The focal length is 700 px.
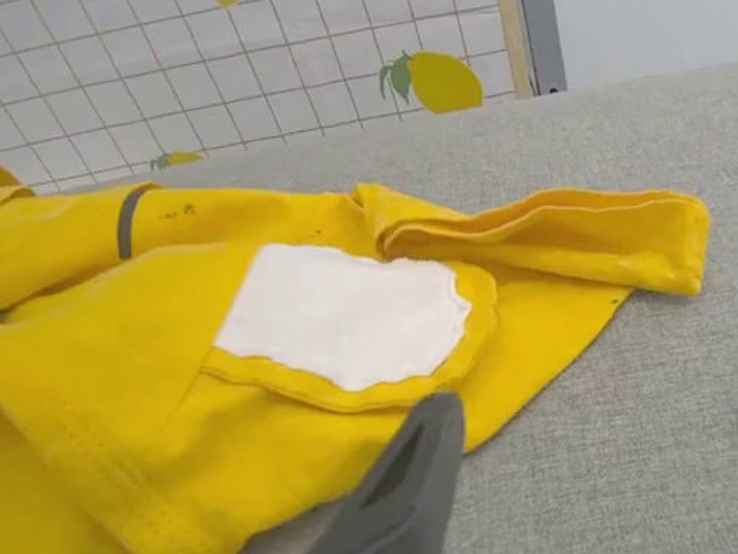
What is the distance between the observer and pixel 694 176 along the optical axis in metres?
0.255

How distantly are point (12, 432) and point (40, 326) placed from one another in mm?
24

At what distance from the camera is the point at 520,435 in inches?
6.90

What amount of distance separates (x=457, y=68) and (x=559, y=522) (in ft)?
2.546

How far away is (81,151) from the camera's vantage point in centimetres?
98.9

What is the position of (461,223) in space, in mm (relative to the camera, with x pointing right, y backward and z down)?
(29, -218, -16)

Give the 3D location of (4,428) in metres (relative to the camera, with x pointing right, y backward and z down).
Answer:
(-0.073, -0.167, 0.032)

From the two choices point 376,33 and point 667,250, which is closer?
point 667,250

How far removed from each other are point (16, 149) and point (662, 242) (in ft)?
3.101

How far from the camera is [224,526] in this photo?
0.546 feet

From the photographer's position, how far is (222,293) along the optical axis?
201 millimetres

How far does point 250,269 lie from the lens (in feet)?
0.691

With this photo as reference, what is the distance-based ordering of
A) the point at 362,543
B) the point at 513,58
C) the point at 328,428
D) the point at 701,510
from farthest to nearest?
the point at 513,58, the point at 328,428, the point at 701,510, the point at 362,543

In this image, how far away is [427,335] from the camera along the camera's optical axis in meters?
0.192

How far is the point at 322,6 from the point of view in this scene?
84.9 centimetres

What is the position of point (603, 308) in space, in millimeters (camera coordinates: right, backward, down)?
(69, -200, 9)

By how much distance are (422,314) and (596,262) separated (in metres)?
0.056

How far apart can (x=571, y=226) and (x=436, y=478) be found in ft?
0.440

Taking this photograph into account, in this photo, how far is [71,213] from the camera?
0.289 m

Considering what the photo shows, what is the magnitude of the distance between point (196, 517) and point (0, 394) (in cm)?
4.5

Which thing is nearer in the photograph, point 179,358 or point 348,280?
point 179,358

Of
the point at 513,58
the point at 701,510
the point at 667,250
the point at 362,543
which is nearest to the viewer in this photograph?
the point at 362,543

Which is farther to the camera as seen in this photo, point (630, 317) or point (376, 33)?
point (376, 33)
